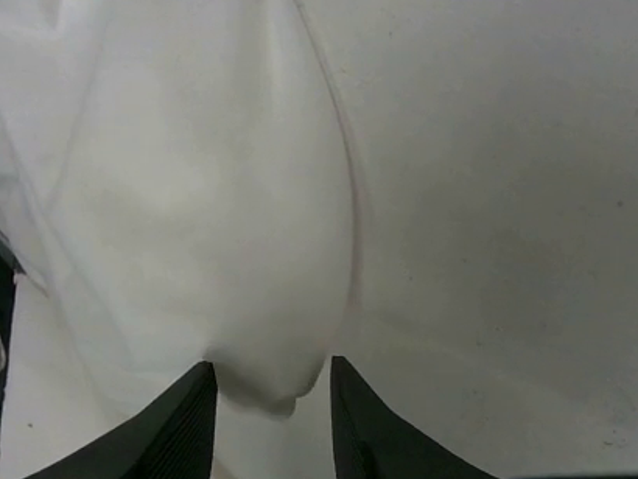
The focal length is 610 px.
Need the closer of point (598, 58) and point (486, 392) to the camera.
Point (598, 58).

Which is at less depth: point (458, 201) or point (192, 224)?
Point (458, 201).

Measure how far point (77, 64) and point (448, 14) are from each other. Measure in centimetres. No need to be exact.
12 centimetres.

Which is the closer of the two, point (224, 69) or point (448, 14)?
Point (448, 14).

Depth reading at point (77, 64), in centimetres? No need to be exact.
19 centimetres.

